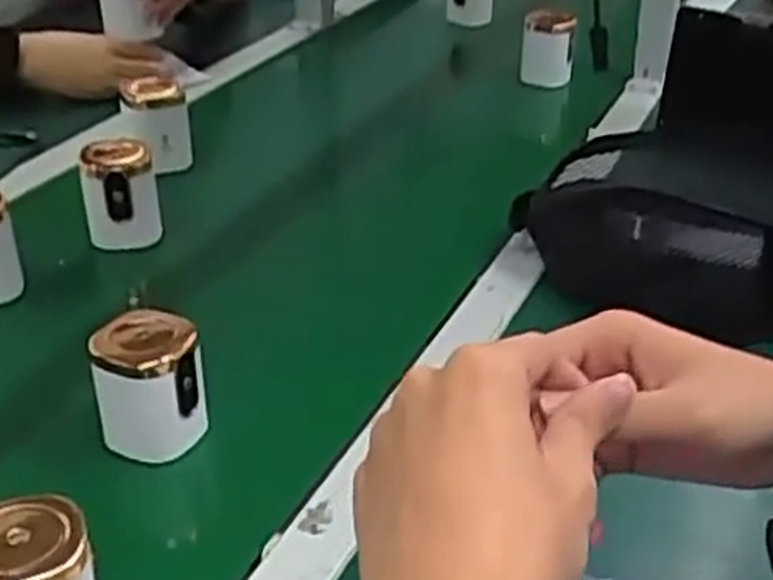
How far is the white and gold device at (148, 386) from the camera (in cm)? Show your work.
Edges: (147, 308), (147, 464)
Real size ≈ 9.3 cm
Apparent size = 464 - 308 = 156 px
Focal length ≈ 1020 px
Distance from the camera = focal length * real size / apparent size = 1020 * 9.3 / 156 = 60.8 cm
